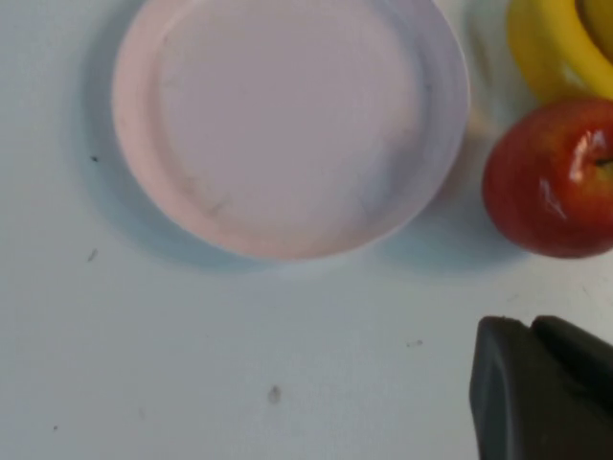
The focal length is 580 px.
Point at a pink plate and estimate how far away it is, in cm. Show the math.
Location: (288, 126)
Opposite edges: (115, 129), (464, 129)
Size in the image = 464 - 115 = 349 px
Real size ≈ 18.6 cm
Distance from the camera = focal length × real size / size in the image = 580 × 18.6 / 349 = 30.9 cm
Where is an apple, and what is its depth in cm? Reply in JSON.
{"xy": [550, 183], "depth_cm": 25.6}
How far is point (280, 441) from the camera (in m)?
0.291
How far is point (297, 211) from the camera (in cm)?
31.2
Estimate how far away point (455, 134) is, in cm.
32.2
